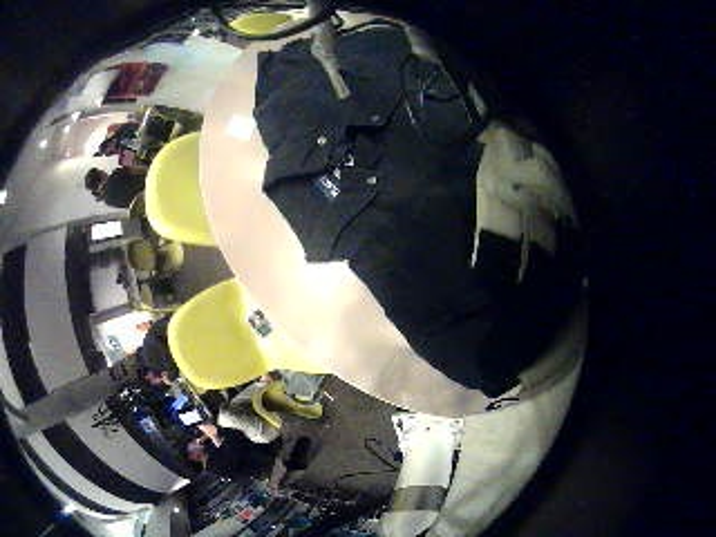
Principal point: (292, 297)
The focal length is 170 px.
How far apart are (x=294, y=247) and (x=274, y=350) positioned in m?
0.651

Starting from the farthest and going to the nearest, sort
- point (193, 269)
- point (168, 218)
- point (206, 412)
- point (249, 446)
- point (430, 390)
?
point (193, 269), point (206, 412), point (249, 446), point (168, 218), point (430, 390)

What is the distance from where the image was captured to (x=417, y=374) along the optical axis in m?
0.149

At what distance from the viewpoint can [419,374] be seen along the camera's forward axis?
0.148 meters

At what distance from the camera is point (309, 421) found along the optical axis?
1456 mm

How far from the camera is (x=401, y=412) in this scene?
0.734ft

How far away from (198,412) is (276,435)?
725mm

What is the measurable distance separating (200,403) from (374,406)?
1.384 m

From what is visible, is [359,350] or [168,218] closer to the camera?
[359,350]

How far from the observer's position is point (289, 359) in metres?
0.721

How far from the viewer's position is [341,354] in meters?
0.203

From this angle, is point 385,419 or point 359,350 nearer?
point 359,350

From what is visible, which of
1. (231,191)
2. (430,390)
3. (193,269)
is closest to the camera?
(430,390)

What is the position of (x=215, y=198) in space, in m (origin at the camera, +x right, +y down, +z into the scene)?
(-0.141, -0.188, 0.269)

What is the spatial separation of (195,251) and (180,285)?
3.445ft

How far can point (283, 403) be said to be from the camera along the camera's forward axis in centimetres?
132.7

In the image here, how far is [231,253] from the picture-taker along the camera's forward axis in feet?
0.919

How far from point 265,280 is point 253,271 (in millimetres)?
26

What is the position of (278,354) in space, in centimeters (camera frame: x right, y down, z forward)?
(-6.0, 26.6, 75.8)

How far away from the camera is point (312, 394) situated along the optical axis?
1138 millimetres

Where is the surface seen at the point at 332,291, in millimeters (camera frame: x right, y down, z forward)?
(47, -7, 189)

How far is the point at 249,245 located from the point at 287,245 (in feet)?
0.241
